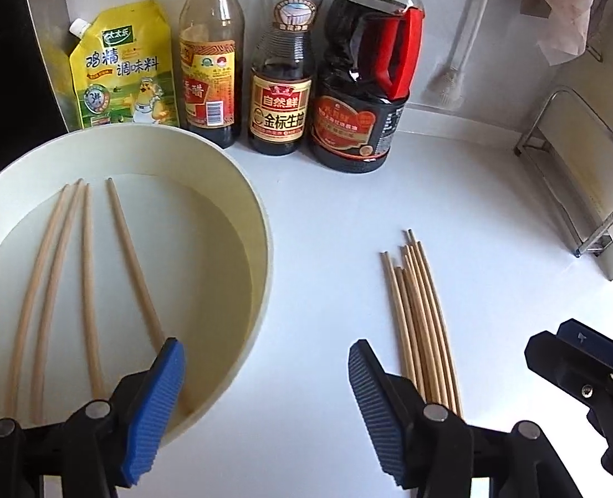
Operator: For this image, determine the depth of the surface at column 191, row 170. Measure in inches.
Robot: 11.4in
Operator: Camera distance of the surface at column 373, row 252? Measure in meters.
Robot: 0.326m
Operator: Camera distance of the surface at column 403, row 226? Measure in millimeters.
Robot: 353mm
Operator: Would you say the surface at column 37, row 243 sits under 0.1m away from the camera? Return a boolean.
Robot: False
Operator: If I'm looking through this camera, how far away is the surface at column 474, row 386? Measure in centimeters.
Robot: 26.1cm
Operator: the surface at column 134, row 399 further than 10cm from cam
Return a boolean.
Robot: False
